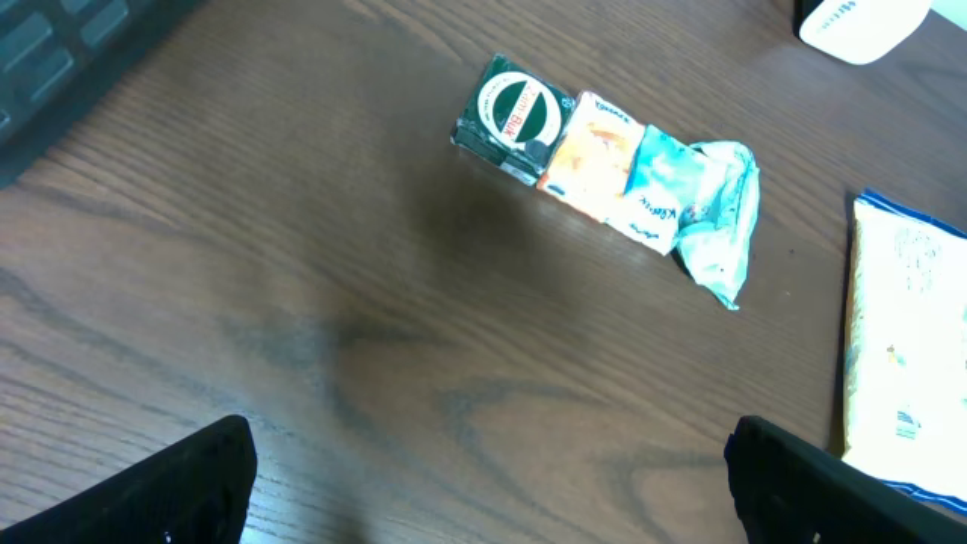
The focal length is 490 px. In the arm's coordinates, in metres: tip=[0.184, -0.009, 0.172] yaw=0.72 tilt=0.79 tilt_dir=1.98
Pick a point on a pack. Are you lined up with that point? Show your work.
Pack: at (614, 166)
Where the gripper would land if lowered straight down: (383, 426)
Error right in the picture ≈ 0.129 m
Error up in the picture ≈ 0.159 m
Picture right, in the arm's axes = (cos(yaw), sin(yaw)) = (cos(0.72), sin(0.72)) = (0.752, 0.659)
Picture up, in the arm's axes = (-sin(yaw), cos(yaw)) = (-0.659, 0.752)
Move = error right × picture right + error up × picture up = 0.129 × (0.752, 0.659) + 0.159 × (-0.659, 0.752) = (-0.008, 0.205) m
Goal = tip + move = (0.184, -0.009) + (-0.008, 0.205) = (0.176, 0.196) m
Distance to move = √((-0.008)² + 0.205²) = 0.205 m
Lined up (within 0.02 m)? 0.205 ≥ 0.02, so no
